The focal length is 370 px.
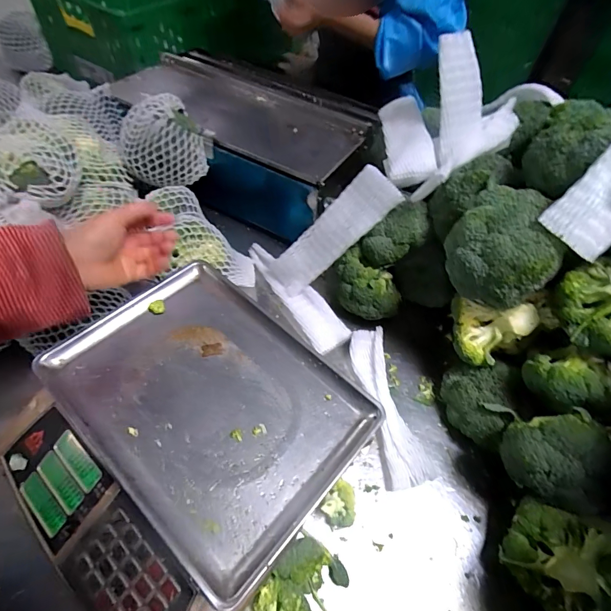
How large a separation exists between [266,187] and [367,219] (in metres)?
0.284

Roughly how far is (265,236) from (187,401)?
1.382ft

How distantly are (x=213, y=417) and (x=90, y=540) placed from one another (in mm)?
170

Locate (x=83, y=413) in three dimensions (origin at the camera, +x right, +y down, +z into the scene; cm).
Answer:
(-24.3, 11.8, 40.7)

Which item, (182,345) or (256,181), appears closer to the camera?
(182,345)

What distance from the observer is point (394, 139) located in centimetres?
60.0

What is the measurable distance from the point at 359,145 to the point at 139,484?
0.611 m

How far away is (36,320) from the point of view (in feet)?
1.196

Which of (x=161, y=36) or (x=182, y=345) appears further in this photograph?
(x=161, y=36)

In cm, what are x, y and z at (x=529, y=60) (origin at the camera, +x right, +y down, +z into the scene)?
(112.0, -122.4, 185.9)

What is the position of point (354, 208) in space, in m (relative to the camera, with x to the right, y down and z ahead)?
(0.074, -0.144, 0.554)

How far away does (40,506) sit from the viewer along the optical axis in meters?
0.417

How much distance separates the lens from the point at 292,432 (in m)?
0.416

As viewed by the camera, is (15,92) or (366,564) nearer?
(366,564)

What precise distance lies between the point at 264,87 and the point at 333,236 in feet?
1.270

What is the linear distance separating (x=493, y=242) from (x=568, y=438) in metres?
0.213

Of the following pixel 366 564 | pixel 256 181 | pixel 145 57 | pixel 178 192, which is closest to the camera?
pixel 366 564

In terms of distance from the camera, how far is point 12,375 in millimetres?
591

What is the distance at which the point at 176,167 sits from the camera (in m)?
0.630

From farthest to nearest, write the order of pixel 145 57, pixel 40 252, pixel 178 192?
pixel 145 57 → pixel 178 192 → pixel 40 252

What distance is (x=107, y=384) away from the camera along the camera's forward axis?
430mm

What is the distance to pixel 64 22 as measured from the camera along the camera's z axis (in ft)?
2.997

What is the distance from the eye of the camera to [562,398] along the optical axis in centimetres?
41.1
